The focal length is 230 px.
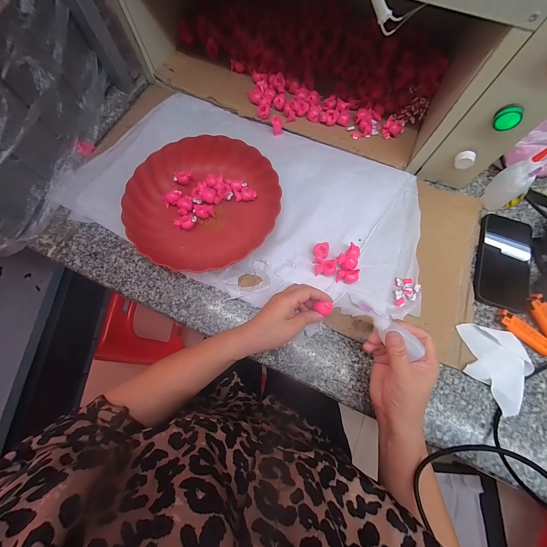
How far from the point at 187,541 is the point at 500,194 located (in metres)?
0.593

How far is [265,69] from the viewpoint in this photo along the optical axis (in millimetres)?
473

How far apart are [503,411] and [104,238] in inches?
26.32

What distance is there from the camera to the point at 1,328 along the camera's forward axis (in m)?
0.644

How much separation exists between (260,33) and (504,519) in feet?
5.349

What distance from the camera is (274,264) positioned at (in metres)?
0.380

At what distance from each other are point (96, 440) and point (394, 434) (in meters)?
0.322

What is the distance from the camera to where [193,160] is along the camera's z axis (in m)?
0.429

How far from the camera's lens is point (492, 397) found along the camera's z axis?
33.6 cm

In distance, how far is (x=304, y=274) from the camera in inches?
14.88

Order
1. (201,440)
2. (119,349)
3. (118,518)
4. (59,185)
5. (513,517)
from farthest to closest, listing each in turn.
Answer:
(513,517)
(119,349)
(59,185)
(201,440)
(118,518)

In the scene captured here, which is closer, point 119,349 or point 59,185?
point 59,185

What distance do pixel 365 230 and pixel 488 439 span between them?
1.115ft

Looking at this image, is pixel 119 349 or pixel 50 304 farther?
pixel 119 349

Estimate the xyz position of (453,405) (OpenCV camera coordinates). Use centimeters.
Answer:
(25.7, 19.0, 33.6)

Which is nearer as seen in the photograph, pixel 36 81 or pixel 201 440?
pixel 201 440

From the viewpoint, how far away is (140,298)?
0.374m

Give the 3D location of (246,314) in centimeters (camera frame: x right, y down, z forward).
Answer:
(-4.2, 6.5, 37.0)

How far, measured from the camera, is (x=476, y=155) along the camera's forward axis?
1.196 feet

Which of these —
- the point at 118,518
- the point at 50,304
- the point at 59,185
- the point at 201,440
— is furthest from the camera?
the point at 50,304

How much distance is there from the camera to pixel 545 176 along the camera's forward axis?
44.8 cm

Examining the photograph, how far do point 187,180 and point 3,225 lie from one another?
11.25 inches

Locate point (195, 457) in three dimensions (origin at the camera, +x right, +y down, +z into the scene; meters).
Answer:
(-0.064, 0.152, 0.193)
